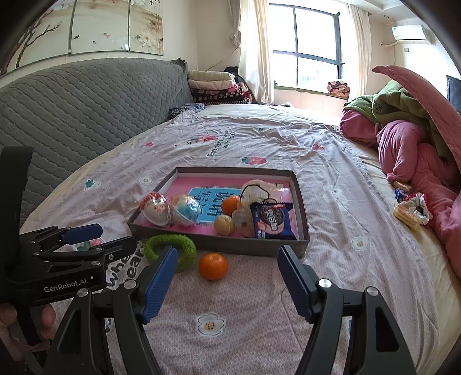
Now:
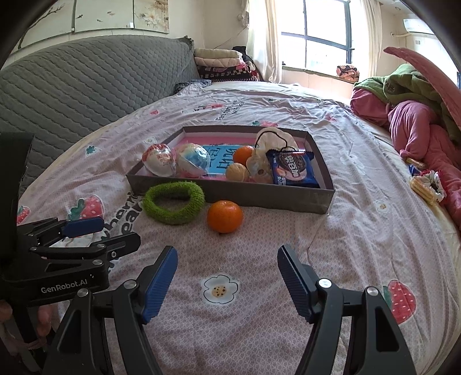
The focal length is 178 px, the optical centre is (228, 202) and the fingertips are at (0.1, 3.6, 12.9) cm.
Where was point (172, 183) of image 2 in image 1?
[168, 235]
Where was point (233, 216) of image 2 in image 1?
[220, 268]
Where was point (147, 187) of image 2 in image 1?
[147, 235]
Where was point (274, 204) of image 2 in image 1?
[256, 253]
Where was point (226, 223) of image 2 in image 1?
[214, 272]
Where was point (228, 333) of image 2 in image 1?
[217, 357]
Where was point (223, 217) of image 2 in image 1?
[211, 268]
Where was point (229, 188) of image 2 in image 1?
[217, 240]
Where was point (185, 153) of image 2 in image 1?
[178, 207]
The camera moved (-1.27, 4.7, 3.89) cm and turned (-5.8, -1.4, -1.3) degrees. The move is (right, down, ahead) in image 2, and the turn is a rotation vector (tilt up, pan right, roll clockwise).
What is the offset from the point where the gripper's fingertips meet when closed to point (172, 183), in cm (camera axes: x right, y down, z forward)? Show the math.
Same point in image 1: (168, 235)
Lens distortion: too large to triangulate
Depth by eye ≈ 22.4 cm
Right of the camera ≈ -7.5 cm
Down from the camera ≈ -2.5 cm
Offset = (right, down, depth) - fingertips = (-7.5, -2.5, 22.4) - (0.1, 3.6, 12.9) = (-7.6, -6.1, 9.5) cm
Between the fingers? no
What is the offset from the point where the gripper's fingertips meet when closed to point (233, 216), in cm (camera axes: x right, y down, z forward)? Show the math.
Same point in image 1: (220, 268)
Lens distortion: too large to triangulate
Depth by eye ≈ 18.5 cm
Right of the camera = (x - centre x) × depth / focal length = (233 - 228) × 18.5 / 178 = 0.5 cm
Down from the camera = (y - centre y) × depth / focal length = (216 - 202) × 18.5 / 178 = 1.5 cm
Offset = (right, down, depth) - fingertips = (0.5, 1.5, 18.5) - (0.1, 3.6, 12.9) = (0.4, -2.1, 5.6) cm
Between the fingers? no
